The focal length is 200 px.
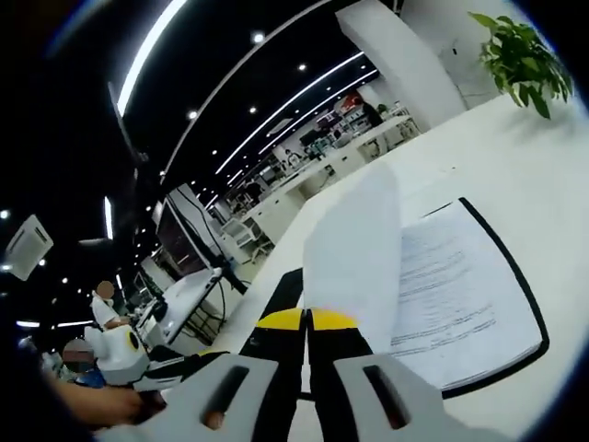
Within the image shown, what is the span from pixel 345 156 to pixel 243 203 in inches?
150.52

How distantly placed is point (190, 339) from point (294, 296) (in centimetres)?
154.2

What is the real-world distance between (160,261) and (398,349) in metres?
6.448

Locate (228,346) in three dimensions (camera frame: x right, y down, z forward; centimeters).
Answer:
(-17.7, 29.2, 37.9)

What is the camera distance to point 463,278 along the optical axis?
16.7 cm

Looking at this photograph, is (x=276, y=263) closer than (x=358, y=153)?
Yes

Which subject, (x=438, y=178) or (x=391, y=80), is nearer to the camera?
(x=438, y=178)

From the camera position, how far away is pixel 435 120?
183.2 centimetres

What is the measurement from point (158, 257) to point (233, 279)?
5847 mm

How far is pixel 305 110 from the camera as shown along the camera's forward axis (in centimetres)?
570.9

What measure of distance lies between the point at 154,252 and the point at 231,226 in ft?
11.940

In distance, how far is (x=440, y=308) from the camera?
0.164 m

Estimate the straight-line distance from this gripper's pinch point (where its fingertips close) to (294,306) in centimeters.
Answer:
27.5

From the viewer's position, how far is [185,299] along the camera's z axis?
472 millimetres

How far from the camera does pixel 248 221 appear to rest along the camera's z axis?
338.3cm

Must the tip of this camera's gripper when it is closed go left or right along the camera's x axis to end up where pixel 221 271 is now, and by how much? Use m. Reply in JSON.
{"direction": "left", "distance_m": 0.225}

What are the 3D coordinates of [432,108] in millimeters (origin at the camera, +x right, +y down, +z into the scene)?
(1705, -1540, 1775)

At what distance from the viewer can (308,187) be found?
11.269 feet

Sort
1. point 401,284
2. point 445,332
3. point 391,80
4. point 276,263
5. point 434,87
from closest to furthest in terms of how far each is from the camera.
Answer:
point 445,332 → point 401,284 → point 276,263 → point 434,87 → point 391,80

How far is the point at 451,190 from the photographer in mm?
323

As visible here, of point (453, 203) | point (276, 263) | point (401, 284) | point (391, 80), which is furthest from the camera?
point (391, 80)

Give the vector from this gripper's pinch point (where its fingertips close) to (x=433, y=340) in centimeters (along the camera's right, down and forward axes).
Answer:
(13.1, 5.6, 1.5)

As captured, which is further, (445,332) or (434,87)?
(434,87)

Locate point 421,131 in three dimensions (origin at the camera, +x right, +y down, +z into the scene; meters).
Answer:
(1.812, -1.439, 2.304)

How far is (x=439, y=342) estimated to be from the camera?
0.435ft

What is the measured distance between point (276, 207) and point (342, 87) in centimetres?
525.0

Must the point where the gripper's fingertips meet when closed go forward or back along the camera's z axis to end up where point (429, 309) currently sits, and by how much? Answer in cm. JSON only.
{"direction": "forward", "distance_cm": 4.8}
